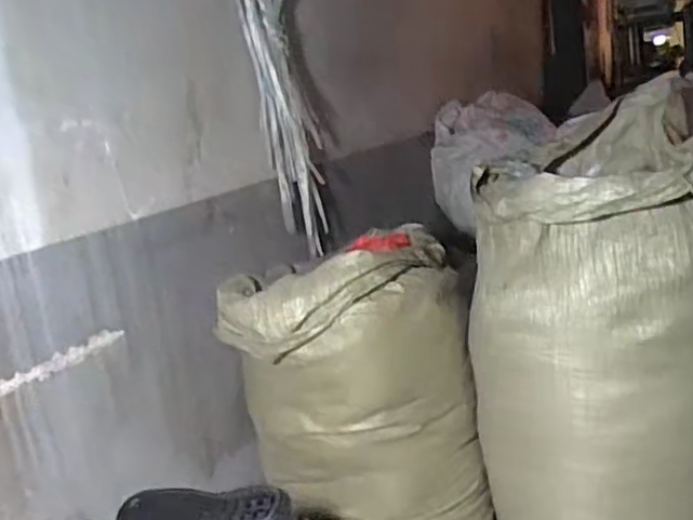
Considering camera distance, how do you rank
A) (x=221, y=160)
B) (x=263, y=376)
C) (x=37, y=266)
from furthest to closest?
(x=221, y=160) → (x=263, y=376) → (x=37, y=266)

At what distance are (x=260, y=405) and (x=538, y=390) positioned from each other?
0.489 meters

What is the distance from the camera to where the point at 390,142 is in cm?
207.7

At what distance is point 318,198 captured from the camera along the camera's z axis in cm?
148.8

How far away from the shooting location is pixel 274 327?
3.463 ft

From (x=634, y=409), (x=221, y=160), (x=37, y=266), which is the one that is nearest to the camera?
(x=37, y=266)

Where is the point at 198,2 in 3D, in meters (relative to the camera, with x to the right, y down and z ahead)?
(-0.257, -0.452, 1.237)

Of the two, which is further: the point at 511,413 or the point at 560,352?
the point at 511,413

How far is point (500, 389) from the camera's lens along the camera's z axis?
1233mm

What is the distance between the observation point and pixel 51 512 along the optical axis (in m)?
1.001

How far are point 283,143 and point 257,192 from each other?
11.5 cm

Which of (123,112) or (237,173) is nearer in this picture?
(123,112)

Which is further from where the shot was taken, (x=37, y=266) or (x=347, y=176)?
(x=347, y=176)

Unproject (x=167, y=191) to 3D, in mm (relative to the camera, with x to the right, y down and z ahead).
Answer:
(-296, -114, 1186)

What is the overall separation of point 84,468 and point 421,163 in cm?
156.9

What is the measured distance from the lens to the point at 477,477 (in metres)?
1.316

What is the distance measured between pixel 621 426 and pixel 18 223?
934 mm

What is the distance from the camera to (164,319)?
118.8 centimetres

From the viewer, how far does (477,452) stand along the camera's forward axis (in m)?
1.310

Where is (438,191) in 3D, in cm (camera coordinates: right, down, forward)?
(33.8, -24.9, 248.6)

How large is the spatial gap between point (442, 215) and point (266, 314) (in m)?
1.489

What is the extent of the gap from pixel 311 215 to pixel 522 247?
0.535m

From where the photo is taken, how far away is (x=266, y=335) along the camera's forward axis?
1.076 m
